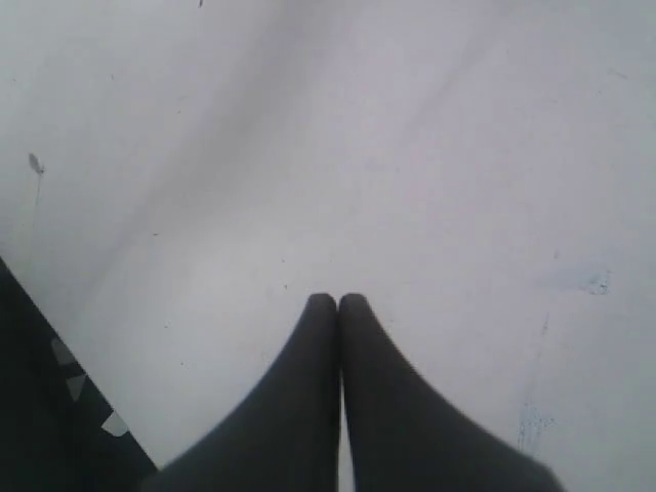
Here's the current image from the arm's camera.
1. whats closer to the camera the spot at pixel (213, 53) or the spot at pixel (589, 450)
spot at pixel (589, 450)
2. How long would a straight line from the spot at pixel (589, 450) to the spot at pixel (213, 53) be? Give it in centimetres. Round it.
26
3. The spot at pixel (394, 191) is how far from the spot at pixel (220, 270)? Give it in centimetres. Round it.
10
